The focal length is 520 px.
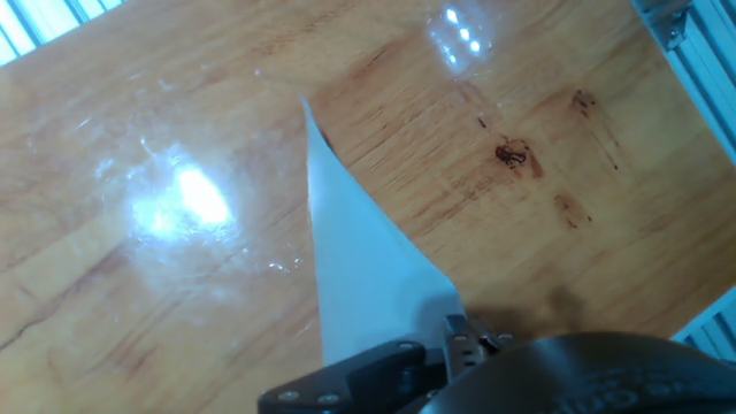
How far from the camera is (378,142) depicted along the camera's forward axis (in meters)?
0.540

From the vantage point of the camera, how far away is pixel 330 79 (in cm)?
53.6

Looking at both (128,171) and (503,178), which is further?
(503,178)

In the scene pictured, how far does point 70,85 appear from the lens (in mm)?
495

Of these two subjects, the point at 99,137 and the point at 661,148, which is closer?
the point at 99,137

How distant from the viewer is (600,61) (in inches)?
23.12

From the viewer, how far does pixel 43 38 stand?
1.621 ft

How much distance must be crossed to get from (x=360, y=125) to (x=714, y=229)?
422mm

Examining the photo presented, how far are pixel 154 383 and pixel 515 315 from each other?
1.194ft

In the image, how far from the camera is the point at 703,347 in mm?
586

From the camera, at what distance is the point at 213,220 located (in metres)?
0.508

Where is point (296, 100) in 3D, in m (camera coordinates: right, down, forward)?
(-0.081, -0.111, 0.529)

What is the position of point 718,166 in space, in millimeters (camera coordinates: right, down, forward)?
(396, -50, 603)

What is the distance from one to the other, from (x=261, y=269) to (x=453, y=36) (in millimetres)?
318

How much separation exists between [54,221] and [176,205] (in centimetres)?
10.8

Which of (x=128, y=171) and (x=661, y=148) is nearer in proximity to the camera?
(x=128, y=171)

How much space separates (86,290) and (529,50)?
1.679ft

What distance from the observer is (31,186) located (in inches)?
19.02

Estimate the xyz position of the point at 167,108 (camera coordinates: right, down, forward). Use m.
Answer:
(-0.203, -0.098, 0.508)

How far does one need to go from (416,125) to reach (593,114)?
0.203 metres

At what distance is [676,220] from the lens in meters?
0.590
